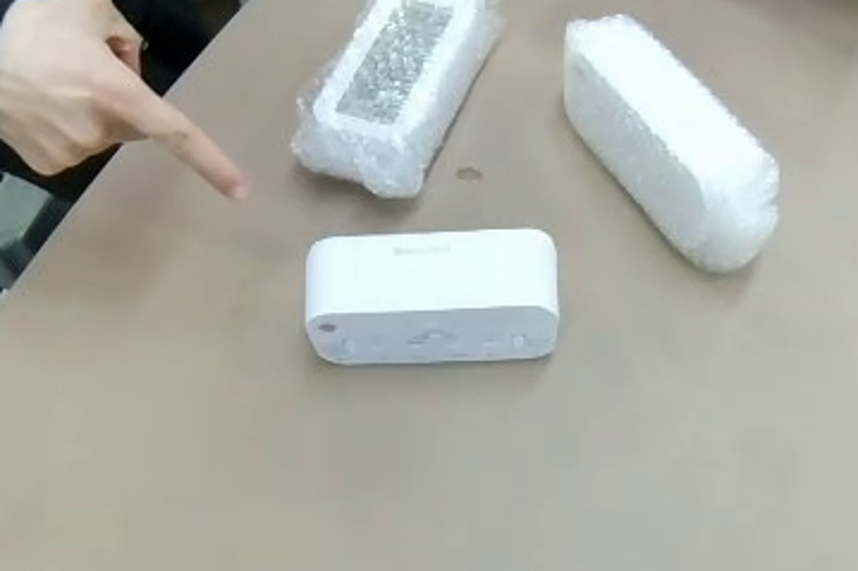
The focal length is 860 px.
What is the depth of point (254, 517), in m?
0.48
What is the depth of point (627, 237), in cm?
51.6
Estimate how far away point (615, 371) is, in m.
0.48
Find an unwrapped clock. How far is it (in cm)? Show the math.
Pixel: (429, 295)
Opposite edges: (306, 302), (556, 293)
Span in pixels = sqrt((556 - 306)**2 + (302 - 293)**2) = 250 px
True span ~ 12.9 cm
Depth = focal length * true span / span in pixels = 860 * 12.9 / 250 = 44.4 cm
